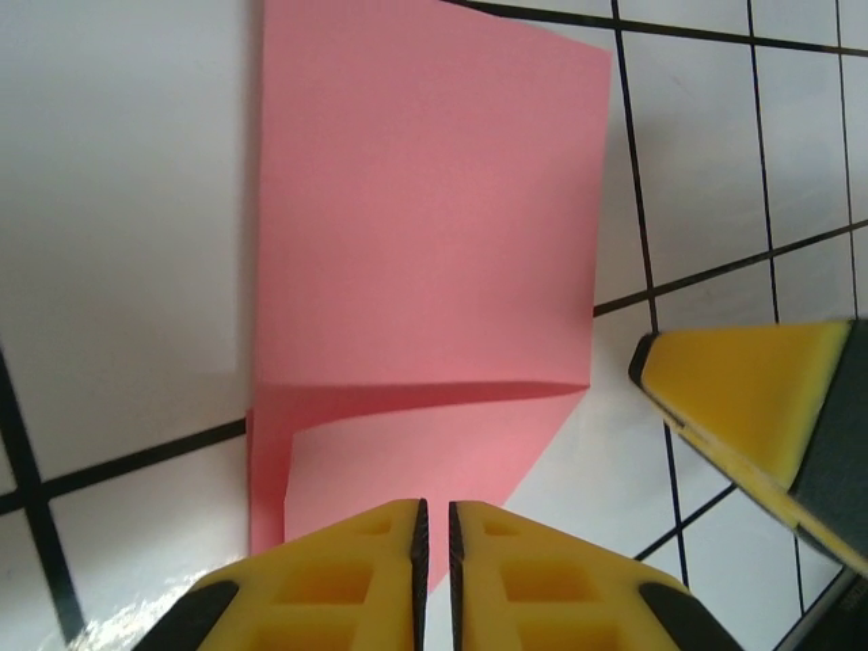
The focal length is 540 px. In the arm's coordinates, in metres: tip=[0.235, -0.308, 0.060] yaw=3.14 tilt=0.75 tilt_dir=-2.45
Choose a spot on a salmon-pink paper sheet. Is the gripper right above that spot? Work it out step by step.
Salmon-pink paper sheet: at (436, 129)
Spot straight below the gripper: (322, 463)
Error right in the image ~ 0.034 m
Error up in the image ~ 0.090 m
Image right, in the arm's axes = (cos(yaw), sin(yaw)) = (cos(3.14), sin(3.14)) = (-1.000, 0.002)
Image up, in the arm's axes = (-sin(yaw), cos(yaw)) = (-0.002, -1.000)
Move = error right * image right + error up * image up = 0.034 * (-1.000, 0.002) + 0.090 * (-0.002, -1.000) = (-0.034, -0.090) m
Goal = tip + move = (0.235, -0.308) + (-0.034, -0.090) = (0.201, -0.398) m
Length of the move = sqrt((-0.034)**2 + (-0.090)**2) = 0.096 m
Lined up (within 0.02 m)? 0.096 >= 0.02, so no
